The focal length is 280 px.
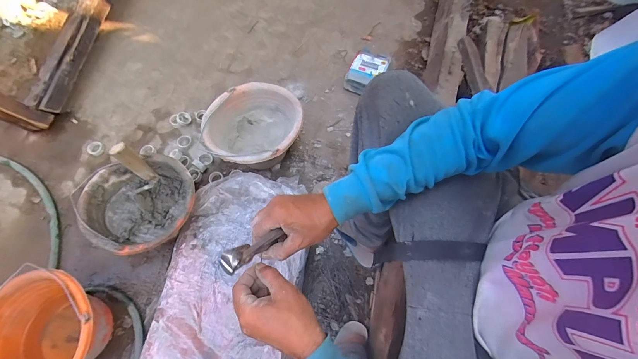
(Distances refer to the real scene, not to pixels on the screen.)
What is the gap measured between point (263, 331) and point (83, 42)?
1.175 metres

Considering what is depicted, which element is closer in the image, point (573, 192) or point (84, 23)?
point (573, 192)

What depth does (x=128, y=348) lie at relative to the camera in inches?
27.74

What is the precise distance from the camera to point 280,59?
3.491ft

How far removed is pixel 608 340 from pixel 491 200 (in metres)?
0.257

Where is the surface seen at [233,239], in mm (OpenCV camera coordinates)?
(-223, 156, 740)

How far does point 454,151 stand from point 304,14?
105.2 cm

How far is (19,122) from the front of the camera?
84.5 cm

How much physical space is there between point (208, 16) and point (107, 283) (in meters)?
1.040

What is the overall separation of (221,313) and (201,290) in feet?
0.237

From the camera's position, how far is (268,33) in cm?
111.5

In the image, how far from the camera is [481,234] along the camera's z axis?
1.386 feet

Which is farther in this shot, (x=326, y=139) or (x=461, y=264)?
(x=326, y=139)

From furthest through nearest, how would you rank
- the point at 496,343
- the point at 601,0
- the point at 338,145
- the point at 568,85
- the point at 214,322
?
the point at 601,0, the point at 338,145, the point at 214,322, the point at 496,343, the point at 568,85

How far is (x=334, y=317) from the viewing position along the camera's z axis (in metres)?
0.728

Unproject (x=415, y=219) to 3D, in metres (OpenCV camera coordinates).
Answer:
(0.143, 0.060, 0.424)

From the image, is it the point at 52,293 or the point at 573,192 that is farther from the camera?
the point at 52,293

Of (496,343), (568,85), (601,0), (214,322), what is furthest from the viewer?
(601,0)

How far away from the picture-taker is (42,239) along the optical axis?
80.5 cm

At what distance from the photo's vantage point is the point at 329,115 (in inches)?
37.97

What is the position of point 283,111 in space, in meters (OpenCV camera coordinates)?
(-0.105, -0.202, 0.846)

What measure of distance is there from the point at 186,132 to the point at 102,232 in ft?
1.281

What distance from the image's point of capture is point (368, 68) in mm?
957
